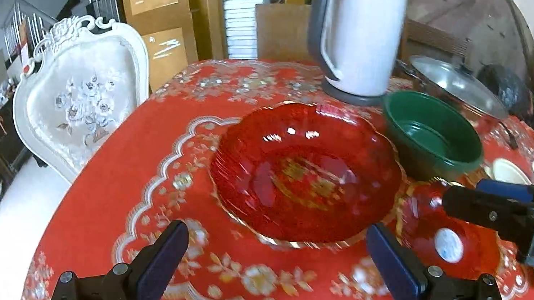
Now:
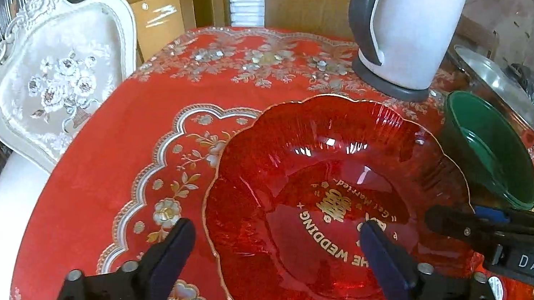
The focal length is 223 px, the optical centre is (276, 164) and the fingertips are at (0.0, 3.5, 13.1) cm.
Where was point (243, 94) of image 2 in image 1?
[236, 109]
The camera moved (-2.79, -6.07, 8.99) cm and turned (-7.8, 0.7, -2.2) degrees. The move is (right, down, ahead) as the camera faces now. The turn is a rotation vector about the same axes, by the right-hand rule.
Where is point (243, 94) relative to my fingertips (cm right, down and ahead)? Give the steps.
Match in image 1: (236, 109)
Lens distortion: small
Without the rotation = (236, 109) rotated by (7.8, -0.7, 2.2) degrees = (234, 74)
Parallax in y = 74 − 94 = -20 px
Pixels from centre = 74 − 164 = -90 px
Depth = (focal length × move down − pixels from centre × move ahead) ÷ parallax = (223 × (-6.07) − (-90) × 8.99) ÷ (-20) = (-1353.61 − (-809.1)) ÷ (-20) = -544.51 ÷ (-20) = 27.2 cm
Right of the camera ≈ -4.2 cm
Down from the camera ≈ -9.0 cm
From the fingertips = (right, down, depth) − fingertips = (-4.2, -9.0, 27.2) − (0.0, 3.5, 13.1) = (-4.2, -12.5, 14.1) cm
If I closed now, would that point be between the fingertips? no
